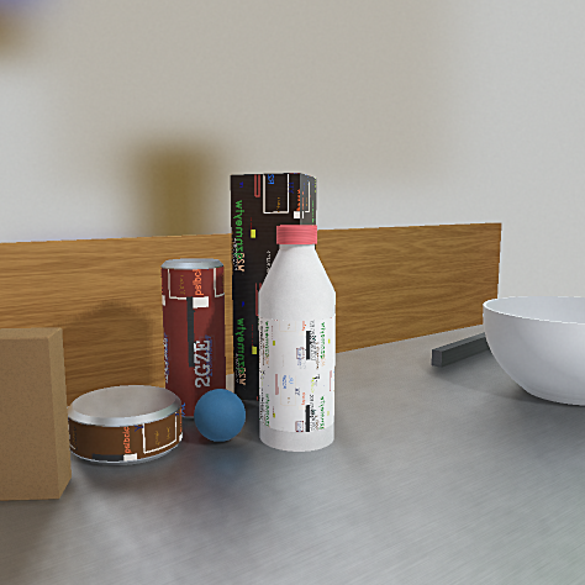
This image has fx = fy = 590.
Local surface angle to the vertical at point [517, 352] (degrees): 18
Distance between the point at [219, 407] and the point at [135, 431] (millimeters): 65
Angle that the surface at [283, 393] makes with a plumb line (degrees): 0
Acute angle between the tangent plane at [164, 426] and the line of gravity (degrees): 0
